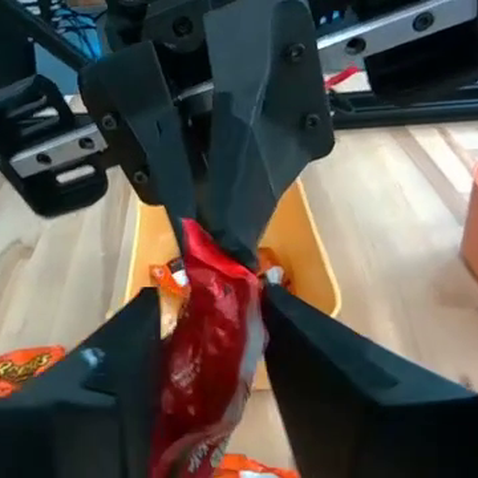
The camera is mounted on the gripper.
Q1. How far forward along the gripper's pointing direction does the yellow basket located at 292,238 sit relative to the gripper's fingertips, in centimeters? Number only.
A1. 23.7

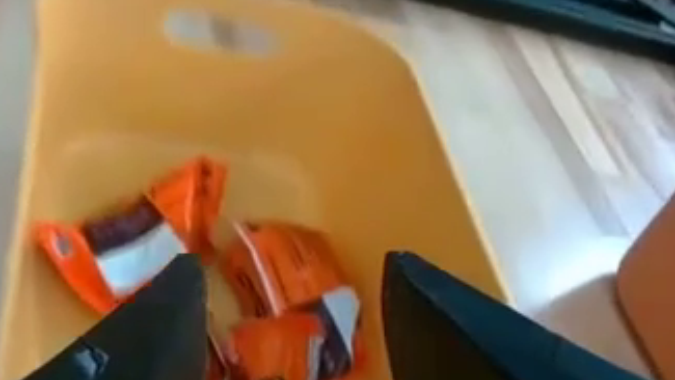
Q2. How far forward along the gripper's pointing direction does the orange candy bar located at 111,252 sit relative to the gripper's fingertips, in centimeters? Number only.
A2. 11.6

